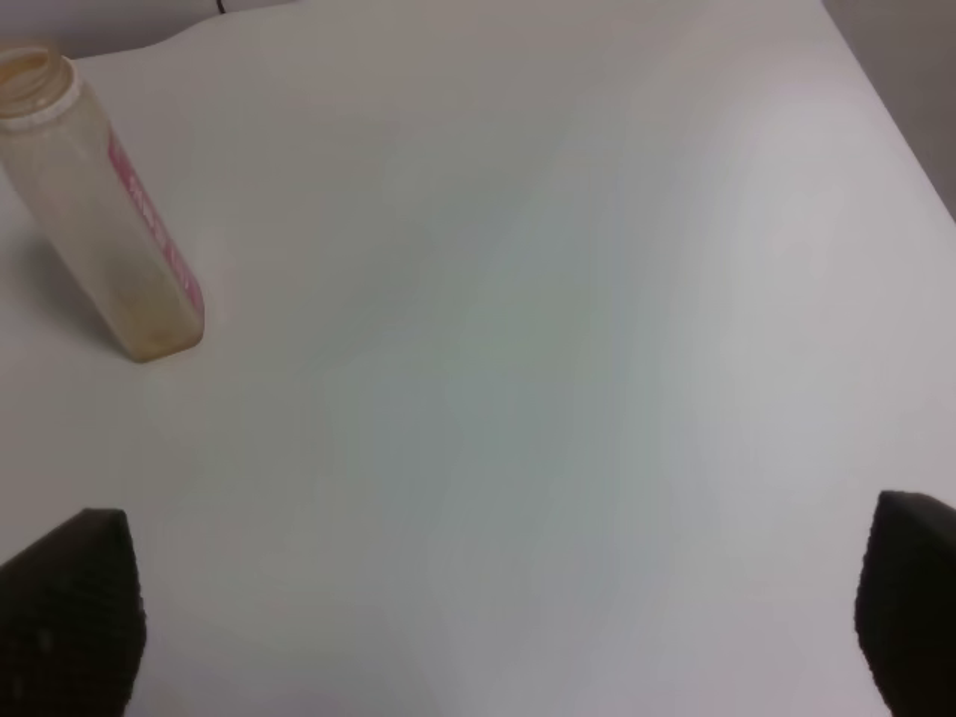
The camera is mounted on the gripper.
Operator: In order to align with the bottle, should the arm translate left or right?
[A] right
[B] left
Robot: B
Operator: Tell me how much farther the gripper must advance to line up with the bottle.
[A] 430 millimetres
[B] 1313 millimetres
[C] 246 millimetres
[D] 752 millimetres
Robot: C
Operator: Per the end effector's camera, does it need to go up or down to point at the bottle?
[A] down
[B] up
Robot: B
